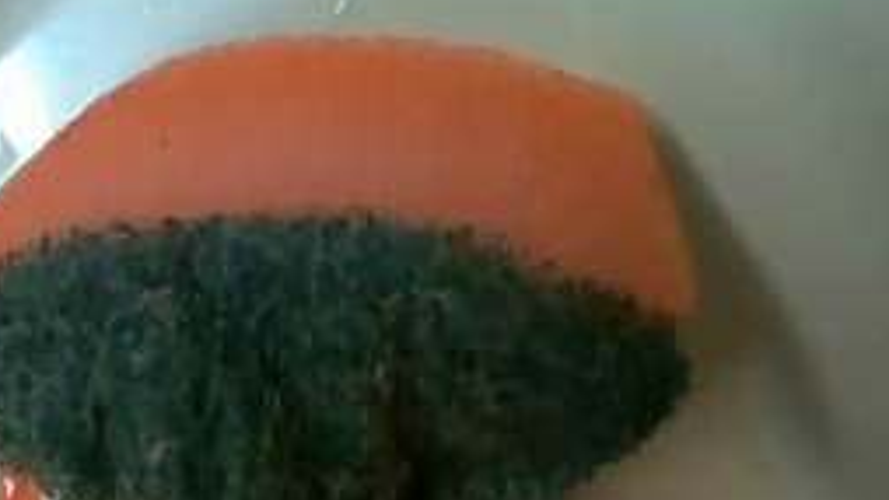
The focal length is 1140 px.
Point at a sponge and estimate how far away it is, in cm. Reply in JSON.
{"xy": [302, 302], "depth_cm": 6.9}
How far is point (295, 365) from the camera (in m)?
0.07
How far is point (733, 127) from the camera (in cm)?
9.4
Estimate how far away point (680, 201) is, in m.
0.10
